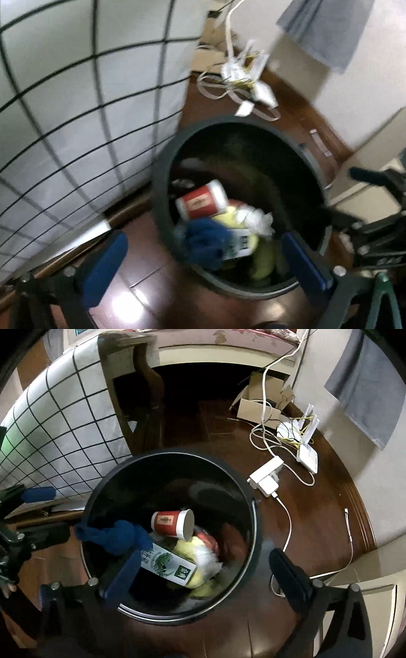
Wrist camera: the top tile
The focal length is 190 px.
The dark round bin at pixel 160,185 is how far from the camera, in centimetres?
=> 17.9 cm.
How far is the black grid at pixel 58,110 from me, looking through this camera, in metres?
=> 0.077 m.
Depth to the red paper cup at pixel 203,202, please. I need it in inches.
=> 12.5 in.
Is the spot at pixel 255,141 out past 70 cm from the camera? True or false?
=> False.
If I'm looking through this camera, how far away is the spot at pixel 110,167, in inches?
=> 6.2 in.
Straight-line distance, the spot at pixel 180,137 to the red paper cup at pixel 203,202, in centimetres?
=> 14.5 cm.
